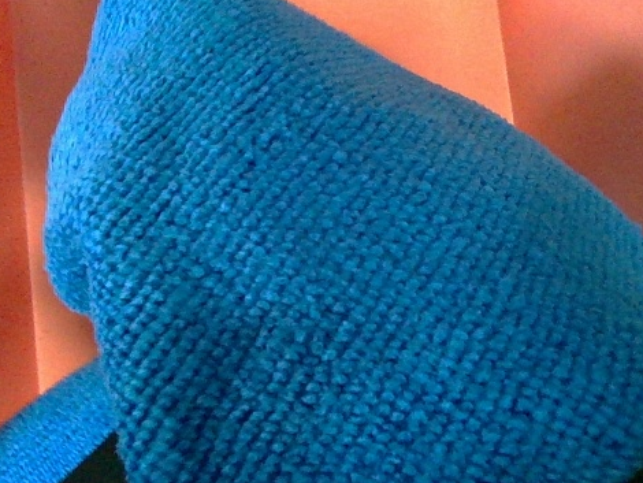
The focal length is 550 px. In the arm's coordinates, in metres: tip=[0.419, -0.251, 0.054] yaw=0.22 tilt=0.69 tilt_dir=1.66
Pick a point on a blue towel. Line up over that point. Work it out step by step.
Blue towel: pixel (365, 304)
Going straight down, the gripper lands at: (353, 364)
Gap right in the image ≈ -0.005 m (as if seen from straight overhead; perspective puts the point's pixel right of the landing spot)
Gap up in the image ≈ 0.009 m
Image right, in the arm's axes = (cos(yaw), sin(yaw)) = (cos(0.22), sin(0.22)) = (0.976, 0.218)
Image up, in the arm's axes = (-sin(yaw), cos(yaw)) = (-0.218, 0.976)
Move = gap right × image right + gap up × image up = -0.005 × (0.976, 0.218) + 0.009 × (-0.218, 0.976) = (-0.007, 0.008) m
Goal = tip + move = (0.419, -0.251) + (-0.007, 0.008) = (0.412, -0.243) m
Distance to move = √((-0.007)² + 0.008²) = 0.011 m
Lined up before the move (within 0.02 m)? 0.011 < 0.02, so yes
